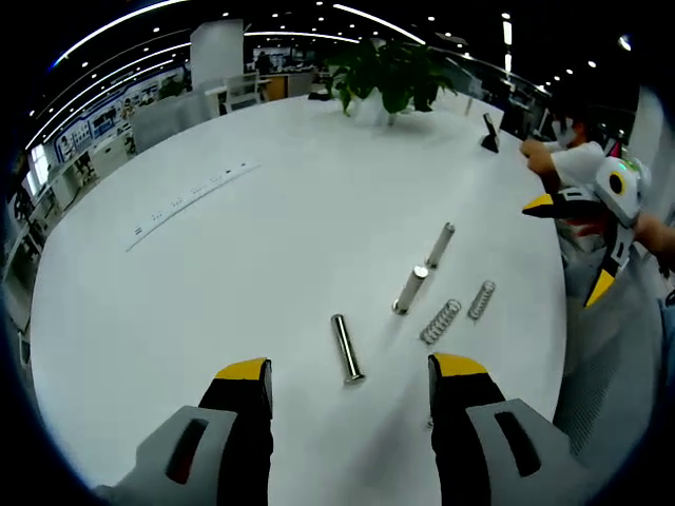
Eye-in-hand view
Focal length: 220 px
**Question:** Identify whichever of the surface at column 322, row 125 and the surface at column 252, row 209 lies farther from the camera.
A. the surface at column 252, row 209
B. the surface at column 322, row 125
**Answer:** B. the surface at column 322, row 125

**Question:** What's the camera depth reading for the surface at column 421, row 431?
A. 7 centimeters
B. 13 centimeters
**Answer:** B. 13 centimeters

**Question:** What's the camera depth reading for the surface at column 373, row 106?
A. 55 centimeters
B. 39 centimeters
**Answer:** A. 55 centimeters

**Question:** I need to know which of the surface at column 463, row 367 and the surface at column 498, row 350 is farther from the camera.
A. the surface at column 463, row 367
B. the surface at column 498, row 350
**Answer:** B. the surface at column 498, row 350

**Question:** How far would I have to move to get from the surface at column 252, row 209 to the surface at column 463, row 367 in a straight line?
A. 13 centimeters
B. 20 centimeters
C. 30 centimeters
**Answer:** C. 30 centimeters

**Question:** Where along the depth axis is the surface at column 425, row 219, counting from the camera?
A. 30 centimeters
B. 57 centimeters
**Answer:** A. 30 centimeters

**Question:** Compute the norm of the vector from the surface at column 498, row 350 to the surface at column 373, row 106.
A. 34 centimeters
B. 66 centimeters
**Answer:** B. 66 centimeters

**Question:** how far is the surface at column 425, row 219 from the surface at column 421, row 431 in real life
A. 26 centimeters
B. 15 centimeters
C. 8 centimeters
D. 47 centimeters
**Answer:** A. 26 centimeters

